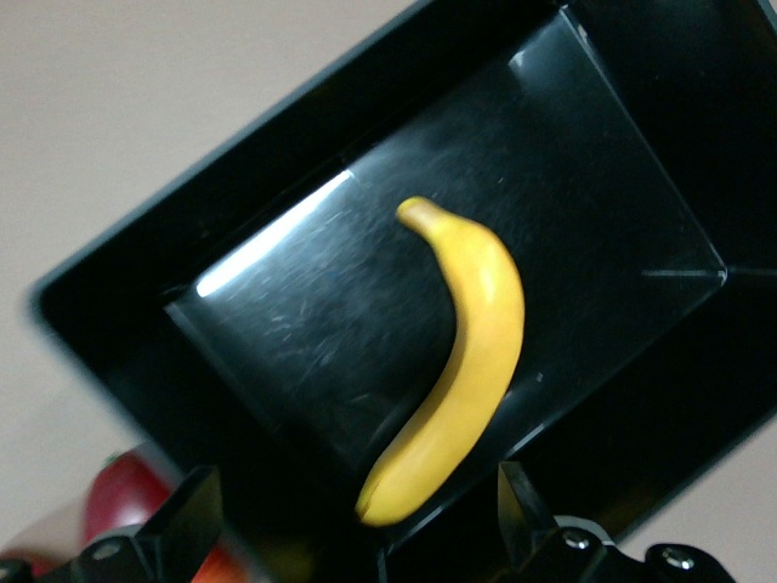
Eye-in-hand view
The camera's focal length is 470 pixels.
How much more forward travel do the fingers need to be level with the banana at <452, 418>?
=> The banana at <452, 418>: 9.7 cm.
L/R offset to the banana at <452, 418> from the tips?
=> I'd say 4.3 cm to the right.
